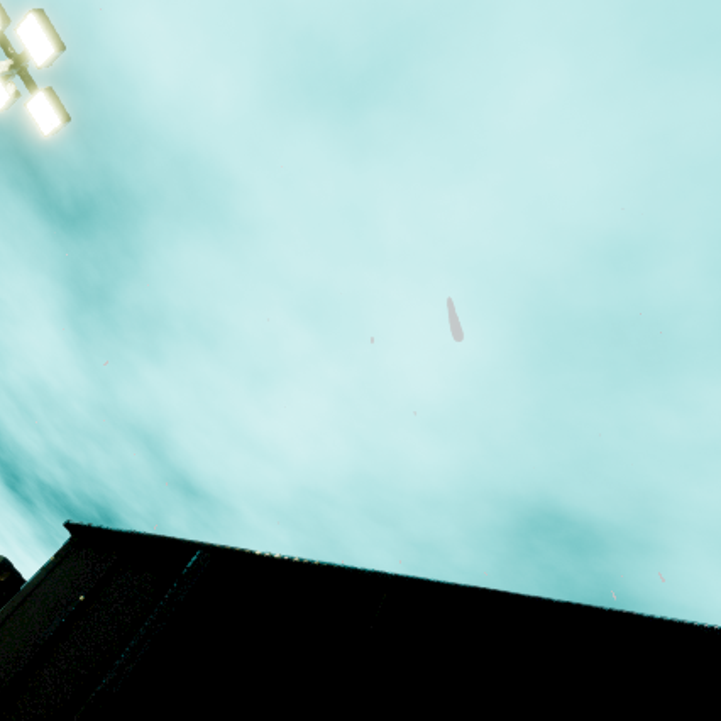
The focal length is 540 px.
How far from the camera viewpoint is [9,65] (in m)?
8.19

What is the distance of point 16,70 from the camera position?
8.34m

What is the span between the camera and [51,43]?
7734mm

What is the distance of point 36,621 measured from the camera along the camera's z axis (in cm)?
306

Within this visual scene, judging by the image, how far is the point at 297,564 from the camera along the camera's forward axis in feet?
8.19

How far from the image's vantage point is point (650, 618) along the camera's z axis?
176cm

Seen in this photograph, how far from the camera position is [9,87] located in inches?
345
